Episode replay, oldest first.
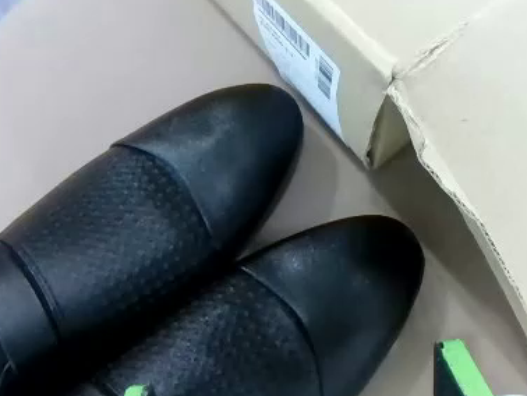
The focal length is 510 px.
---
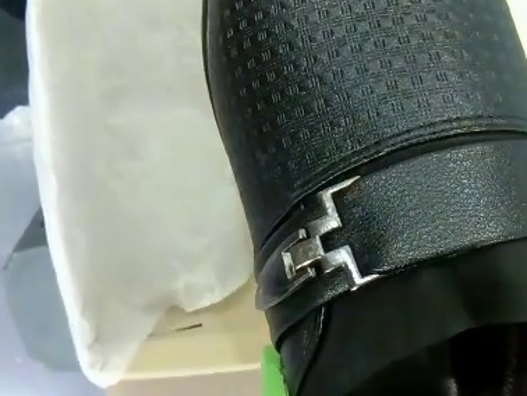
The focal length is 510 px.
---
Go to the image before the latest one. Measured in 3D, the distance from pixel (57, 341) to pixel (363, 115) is 141 mm.
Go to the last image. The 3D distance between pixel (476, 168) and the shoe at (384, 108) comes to 23 mm.
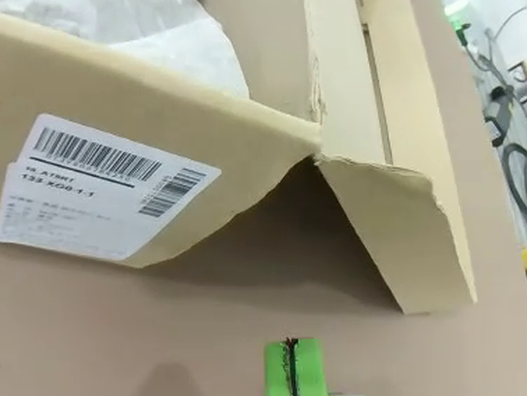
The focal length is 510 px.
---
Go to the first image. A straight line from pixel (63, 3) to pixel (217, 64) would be 122 mm long.
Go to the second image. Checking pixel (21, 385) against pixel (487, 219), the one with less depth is pixel (487, 219).
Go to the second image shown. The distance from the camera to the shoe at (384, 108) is 102 mm.
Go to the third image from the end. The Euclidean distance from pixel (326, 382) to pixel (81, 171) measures 146 mm.
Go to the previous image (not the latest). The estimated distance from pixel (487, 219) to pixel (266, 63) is 62 mm.
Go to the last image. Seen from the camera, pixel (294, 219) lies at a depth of 279 mm.
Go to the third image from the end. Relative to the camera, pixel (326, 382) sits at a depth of 199 mm.
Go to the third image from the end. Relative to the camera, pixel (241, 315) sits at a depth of 200 mm.
